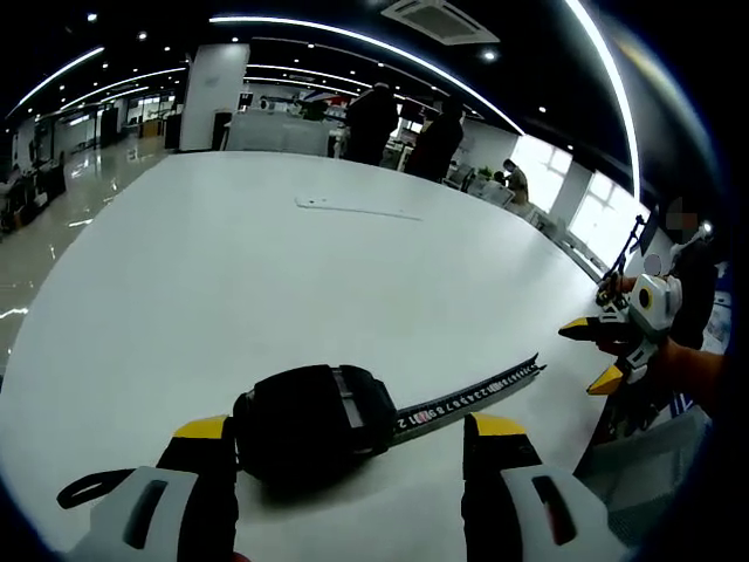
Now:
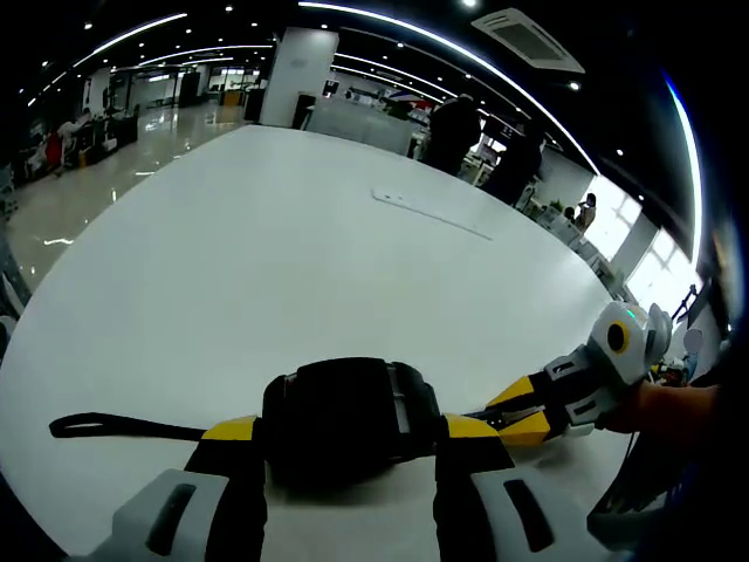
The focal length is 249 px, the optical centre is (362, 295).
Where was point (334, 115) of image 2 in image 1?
[251, 128]
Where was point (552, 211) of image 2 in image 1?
[482, 178]
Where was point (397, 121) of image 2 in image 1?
[314, 122]
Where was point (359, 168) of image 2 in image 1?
[283, 177]
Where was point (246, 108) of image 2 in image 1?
[165, 136]
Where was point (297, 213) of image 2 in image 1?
[231, 237]
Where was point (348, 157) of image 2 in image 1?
[270, 169]
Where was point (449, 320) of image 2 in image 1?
[397, 306]
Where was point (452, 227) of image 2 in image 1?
[382, 217]
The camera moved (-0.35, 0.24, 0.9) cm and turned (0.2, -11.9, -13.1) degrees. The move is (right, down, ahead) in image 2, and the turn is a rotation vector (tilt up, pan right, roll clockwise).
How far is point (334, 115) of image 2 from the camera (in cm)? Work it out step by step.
Same point in image 1: (251, 128)
Lens distortion: too large to triangulate
Depth by eye ≈ 85.3 cm
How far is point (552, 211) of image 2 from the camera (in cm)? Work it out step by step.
Same point in image 1: (482, 178)
Lens distortion: too large to triangulate
Depth by eye ≈ 304.4 cm
